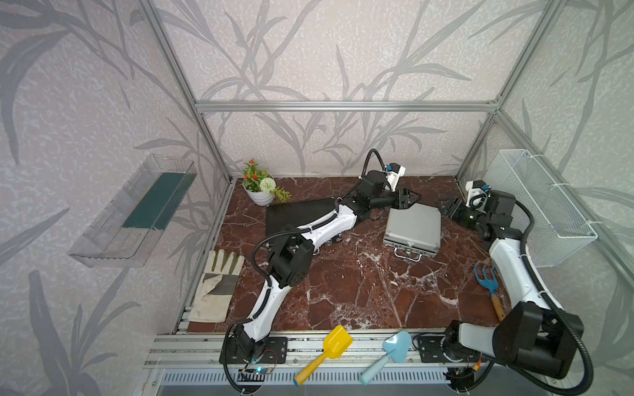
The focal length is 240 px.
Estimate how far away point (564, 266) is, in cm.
71.3
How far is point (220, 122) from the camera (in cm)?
103.3
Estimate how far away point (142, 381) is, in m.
0.709
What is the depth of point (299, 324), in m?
0.802
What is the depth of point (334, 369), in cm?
72.5
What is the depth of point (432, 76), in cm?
89.7
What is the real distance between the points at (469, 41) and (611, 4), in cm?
31.7
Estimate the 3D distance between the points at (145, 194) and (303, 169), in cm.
66.9
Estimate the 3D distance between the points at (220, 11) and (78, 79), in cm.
42.9
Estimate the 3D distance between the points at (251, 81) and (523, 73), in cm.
97.1
